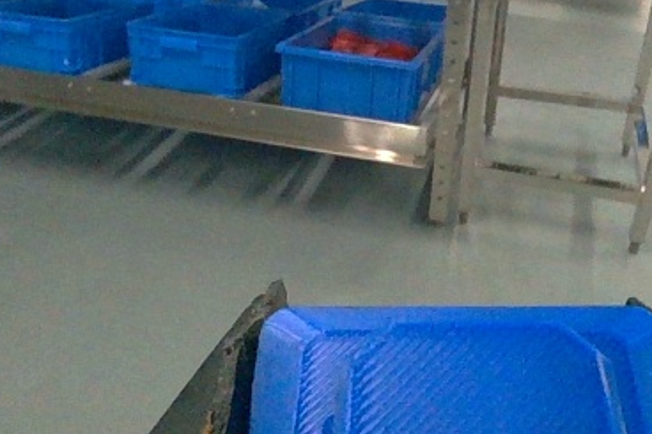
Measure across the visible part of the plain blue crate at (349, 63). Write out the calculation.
True size ≈ 40.1 cm
Edge pixels: (281, 54), (435, 75)
Size in the image = √((435 − 281)² + (75 − 54)²) = 155 px
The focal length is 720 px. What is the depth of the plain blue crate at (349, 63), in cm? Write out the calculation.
Depth = focal length × true size / size in the image = 720 × 40.1 / 155 = 186.3 cm
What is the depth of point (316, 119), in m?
1.774
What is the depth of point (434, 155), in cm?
188.4
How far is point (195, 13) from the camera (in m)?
2.210
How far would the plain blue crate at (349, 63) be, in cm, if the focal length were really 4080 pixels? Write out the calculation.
Depth = focal length × true size / size in the image = 4080 × 40.1 / 155 = 1055.5 cm
